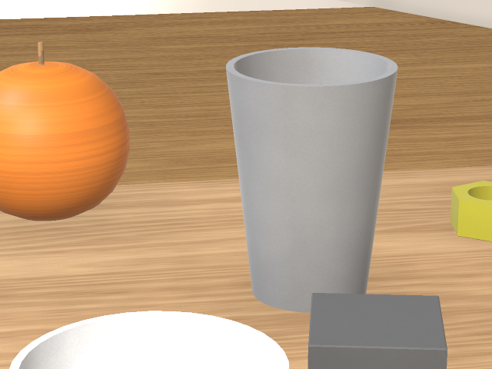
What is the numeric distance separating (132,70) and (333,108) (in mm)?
3465

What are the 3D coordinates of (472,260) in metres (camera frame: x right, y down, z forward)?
(0.096, 0.032, 0.585)

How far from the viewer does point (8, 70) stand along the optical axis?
2.036 feet

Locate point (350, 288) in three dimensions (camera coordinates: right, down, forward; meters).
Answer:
(0.041, 0.040, 0.536)

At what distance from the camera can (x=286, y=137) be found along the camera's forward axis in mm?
505

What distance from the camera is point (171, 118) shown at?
343.3cm

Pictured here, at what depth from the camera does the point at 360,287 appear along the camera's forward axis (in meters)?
0.541

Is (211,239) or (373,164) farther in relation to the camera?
(211,239)

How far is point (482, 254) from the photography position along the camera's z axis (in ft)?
1.946

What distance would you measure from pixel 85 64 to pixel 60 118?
3.438 m

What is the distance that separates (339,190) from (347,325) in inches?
4.01

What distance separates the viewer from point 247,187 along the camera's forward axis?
0.528 metres

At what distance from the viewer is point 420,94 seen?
3.651 meters

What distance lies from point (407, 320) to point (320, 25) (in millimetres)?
4146

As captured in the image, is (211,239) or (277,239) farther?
(211,239)

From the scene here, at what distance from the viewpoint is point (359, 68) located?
1.799ft

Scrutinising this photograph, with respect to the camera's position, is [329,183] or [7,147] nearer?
[329,183]

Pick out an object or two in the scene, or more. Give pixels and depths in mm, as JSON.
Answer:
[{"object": "cup", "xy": [310, 167], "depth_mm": 508}]
